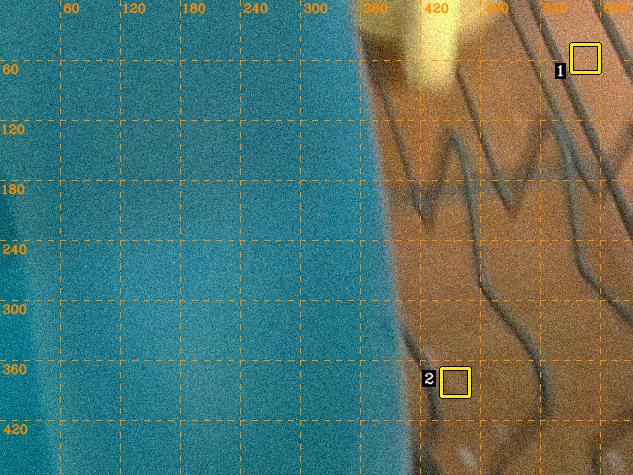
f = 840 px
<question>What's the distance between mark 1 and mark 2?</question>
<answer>about 153mm</answer>
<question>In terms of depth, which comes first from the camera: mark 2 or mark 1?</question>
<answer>mark 2</answer>
